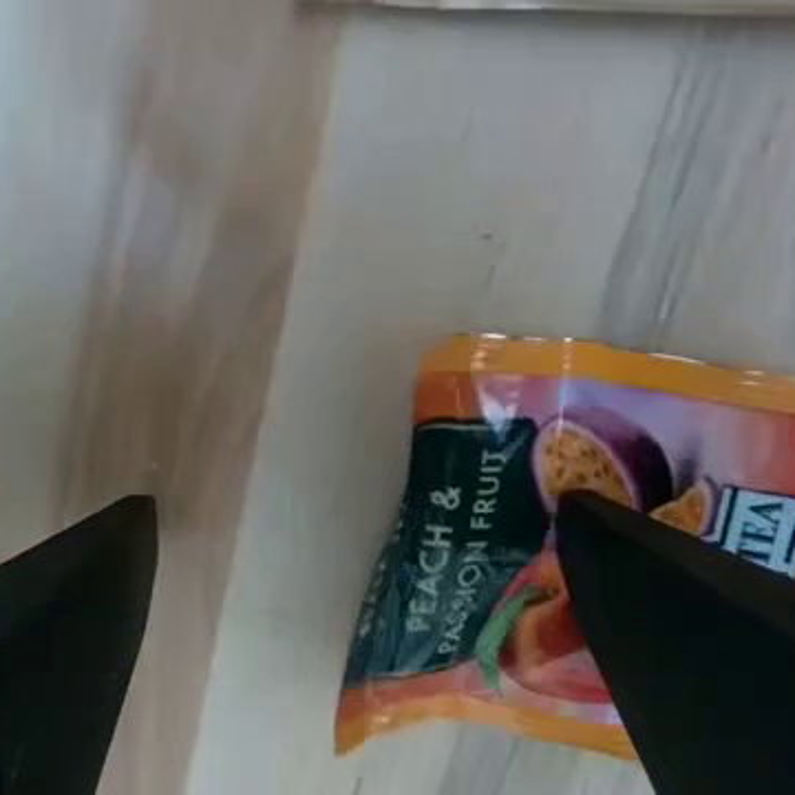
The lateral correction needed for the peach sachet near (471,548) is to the right.
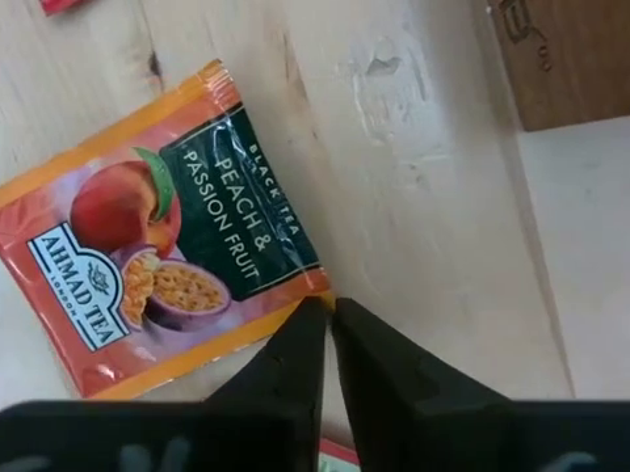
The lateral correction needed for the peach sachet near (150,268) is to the left.
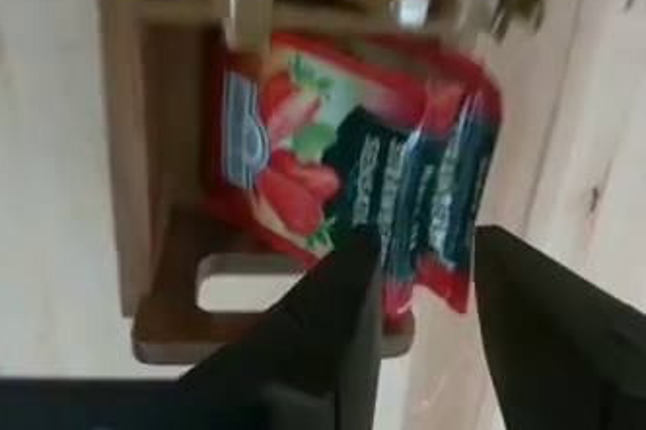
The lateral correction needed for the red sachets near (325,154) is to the left.
